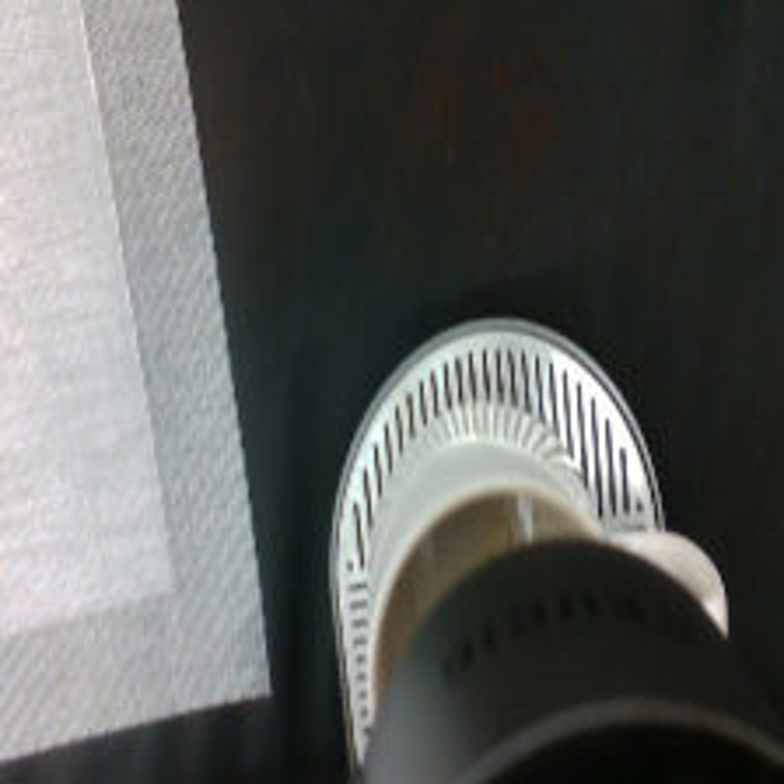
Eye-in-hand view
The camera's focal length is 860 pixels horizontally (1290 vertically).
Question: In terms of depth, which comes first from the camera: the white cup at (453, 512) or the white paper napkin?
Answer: the white cup

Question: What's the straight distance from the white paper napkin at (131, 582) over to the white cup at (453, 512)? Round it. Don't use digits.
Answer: nineteen centimetres

